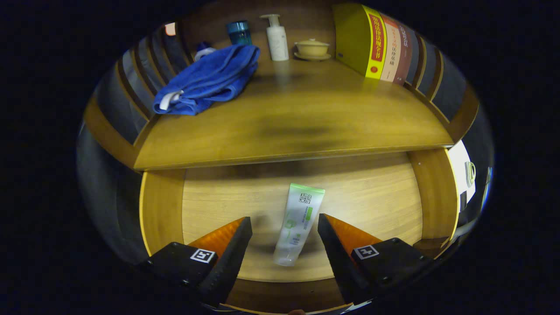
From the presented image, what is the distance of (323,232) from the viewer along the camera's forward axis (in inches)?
4.98

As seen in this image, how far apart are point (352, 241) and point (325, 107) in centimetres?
13.2

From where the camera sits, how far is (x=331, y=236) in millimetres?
105

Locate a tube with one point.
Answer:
[299,223]

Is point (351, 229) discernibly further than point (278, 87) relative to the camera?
No

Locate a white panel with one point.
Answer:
(461, 170)

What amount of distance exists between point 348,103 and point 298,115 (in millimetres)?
57

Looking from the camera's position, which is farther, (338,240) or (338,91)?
(338,91)

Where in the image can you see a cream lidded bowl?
(312, 48)

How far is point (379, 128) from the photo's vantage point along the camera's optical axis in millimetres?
104

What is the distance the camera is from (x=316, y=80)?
0.147m

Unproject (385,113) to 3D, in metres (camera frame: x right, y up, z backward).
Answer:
(0.104, 0.058, -0.112)

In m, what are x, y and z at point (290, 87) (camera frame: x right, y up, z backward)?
(0.008, 0.097, -0.140)

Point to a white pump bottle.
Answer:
(276,40)

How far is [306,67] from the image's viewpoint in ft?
0.562

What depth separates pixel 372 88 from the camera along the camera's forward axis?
135mm

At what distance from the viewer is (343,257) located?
6.9 centimetres

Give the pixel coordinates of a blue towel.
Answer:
(205, 81)

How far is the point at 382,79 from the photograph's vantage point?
14.9 centimetres

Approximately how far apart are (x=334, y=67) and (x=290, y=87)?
0.116 metres

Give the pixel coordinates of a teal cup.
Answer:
[239, 32]

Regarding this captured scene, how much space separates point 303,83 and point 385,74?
15.0cm
